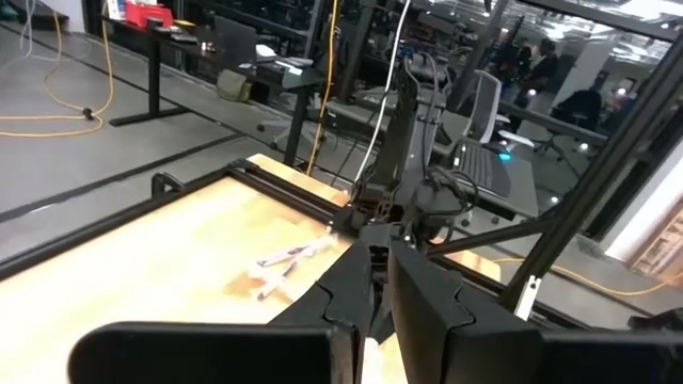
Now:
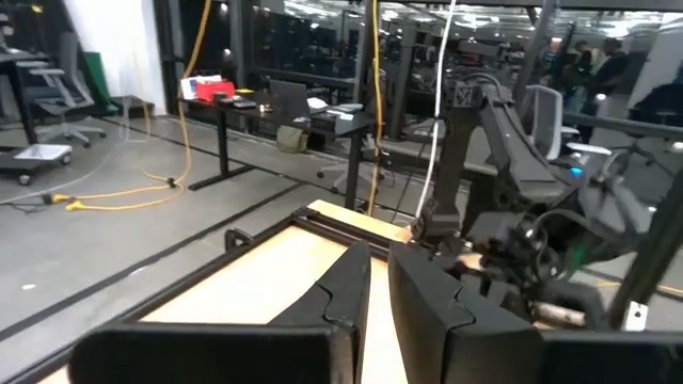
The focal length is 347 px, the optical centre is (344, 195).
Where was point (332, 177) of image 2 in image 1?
[273, 132]
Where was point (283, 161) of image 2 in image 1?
[222, 108]
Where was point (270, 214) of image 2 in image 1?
[203, 163]
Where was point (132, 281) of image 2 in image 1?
[33, 219]
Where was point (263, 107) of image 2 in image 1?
[204, 45]
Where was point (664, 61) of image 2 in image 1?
[587, 69]
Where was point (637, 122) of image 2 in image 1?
[557, 120]
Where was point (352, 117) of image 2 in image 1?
[301, 73]
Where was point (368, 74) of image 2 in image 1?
[323, 29]
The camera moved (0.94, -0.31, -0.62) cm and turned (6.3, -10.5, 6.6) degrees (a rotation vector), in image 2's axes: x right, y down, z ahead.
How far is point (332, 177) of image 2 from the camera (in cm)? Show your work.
Match in image 1: (273, 132)
Lens distortion: small
Without the rotation = (273, 132) rotated by (-6.3, 10.5, -6.6) degrees = (334, 176)
Disparity in x = 334 − 332 = 2 px, too small to triangulate
Depth ≈ 366.3 cm
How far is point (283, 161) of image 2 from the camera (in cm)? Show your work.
Match in image 1: (222, 108)
Lens distortion: small
Without the rotation = (222, 108) rotated by (-6.3, 10.5, -6.6) degrees = (285, 161)
Disparity in x = 285 − 283 = 2 px, too small to triangulate
Depth ≈ 401.3 cm
